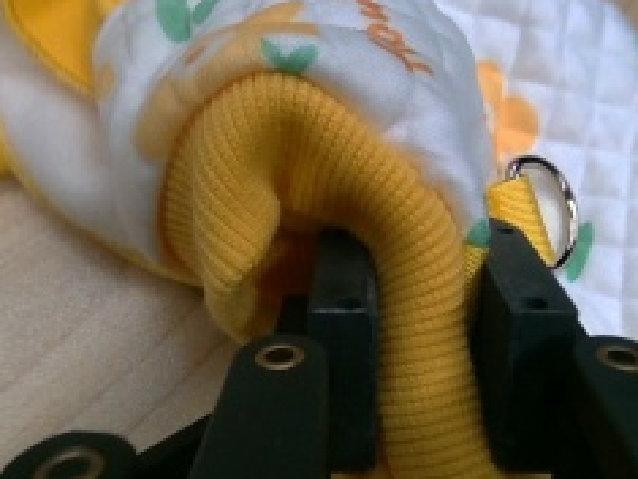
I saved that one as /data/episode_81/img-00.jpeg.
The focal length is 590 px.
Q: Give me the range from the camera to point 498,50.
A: ~12.3 cm
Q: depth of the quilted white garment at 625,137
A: ~11.5 cm
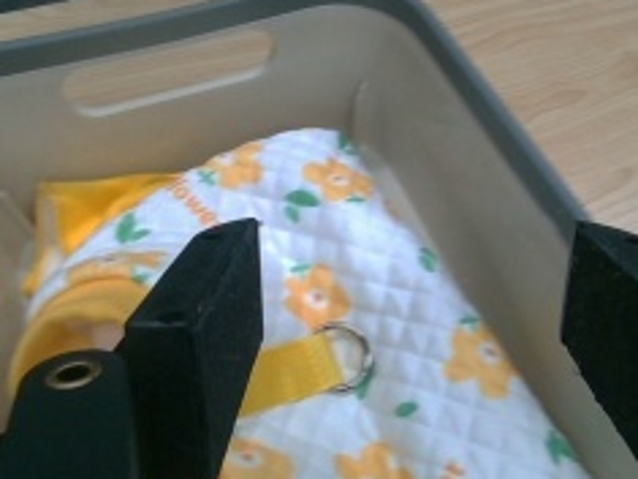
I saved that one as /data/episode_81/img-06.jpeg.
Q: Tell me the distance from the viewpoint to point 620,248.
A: ~8.6 cm
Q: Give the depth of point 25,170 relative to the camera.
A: ~24.4 cm
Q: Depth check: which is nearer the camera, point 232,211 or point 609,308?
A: point 609,308
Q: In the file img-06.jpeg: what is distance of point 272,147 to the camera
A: ~24.5 cm
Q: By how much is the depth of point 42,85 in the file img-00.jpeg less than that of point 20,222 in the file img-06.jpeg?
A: 14.5 cm
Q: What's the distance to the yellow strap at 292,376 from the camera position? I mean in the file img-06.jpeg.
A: ~21.0 cm
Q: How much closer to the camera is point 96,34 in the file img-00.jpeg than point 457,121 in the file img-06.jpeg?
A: 10.6 cm
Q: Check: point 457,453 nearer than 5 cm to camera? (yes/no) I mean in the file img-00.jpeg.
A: no
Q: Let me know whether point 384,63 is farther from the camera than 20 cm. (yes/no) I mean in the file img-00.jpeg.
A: no
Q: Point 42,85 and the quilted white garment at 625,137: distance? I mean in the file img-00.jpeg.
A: ~11.3 cm
